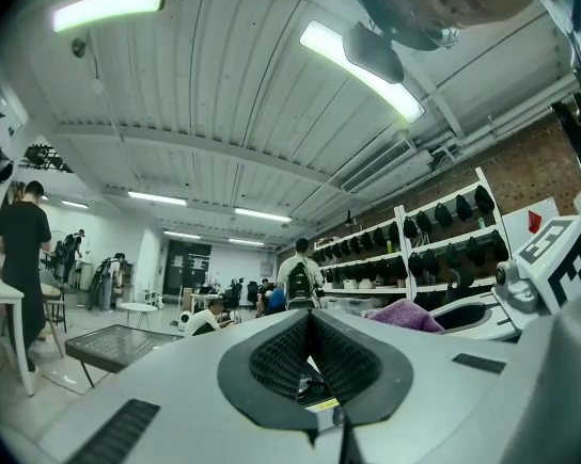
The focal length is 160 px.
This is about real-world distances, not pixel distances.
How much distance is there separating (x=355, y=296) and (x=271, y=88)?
3.130m

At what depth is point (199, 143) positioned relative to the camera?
1.910 m

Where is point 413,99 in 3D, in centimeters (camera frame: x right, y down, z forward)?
(103.2, -115.4, 90.5)

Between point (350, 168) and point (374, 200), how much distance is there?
2.625ft

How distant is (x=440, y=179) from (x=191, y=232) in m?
6.146

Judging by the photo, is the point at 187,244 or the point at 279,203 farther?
the point at 187,244

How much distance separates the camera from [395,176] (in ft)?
6.732

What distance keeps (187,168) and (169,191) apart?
118.7 centimetres

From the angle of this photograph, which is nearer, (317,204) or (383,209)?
(383,209)

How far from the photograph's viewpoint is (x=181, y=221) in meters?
4.758

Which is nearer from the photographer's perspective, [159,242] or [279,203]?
[279,203]

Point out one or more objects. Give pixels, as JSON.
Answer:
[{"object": "cloth", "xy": [404, 314]}]

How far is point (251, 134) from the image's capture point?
1.969 meters

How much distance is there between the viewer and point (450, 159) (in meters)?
1.465

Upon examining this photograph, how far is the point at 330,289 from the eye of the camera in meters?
2.768

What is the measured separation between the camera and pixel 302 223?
4643mm

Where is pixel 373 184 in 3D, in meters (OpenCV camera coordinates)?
(1.306, -0.772, 2.297)

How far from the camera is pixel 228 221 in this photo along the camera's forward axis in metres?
4.653
